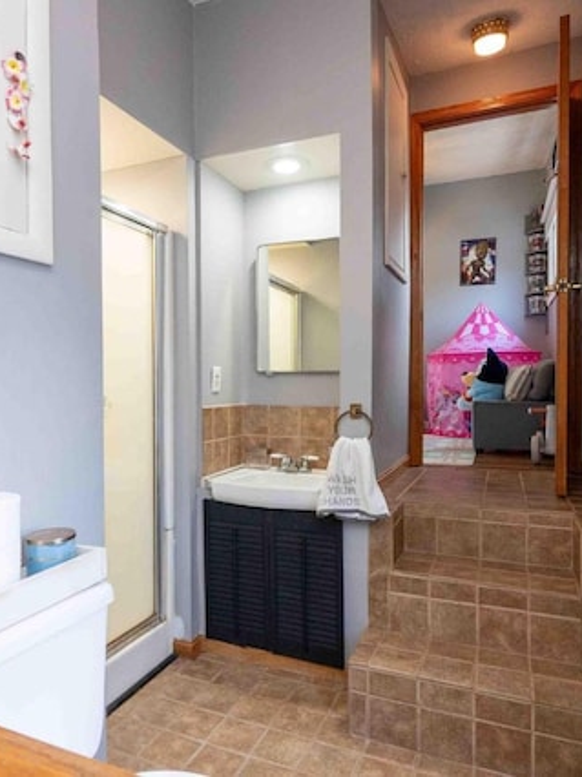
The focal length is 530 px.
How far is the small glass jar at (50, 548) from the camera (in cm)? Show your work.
Edge pixels: (22, 551), (77, 551)
Real span ≈ 10.0 cm
Span in pixels = 77 - 22 = 55 px
Depth = focal length · real span / span in pixels = 530 · 10.0 / 55 = 96.4 cm
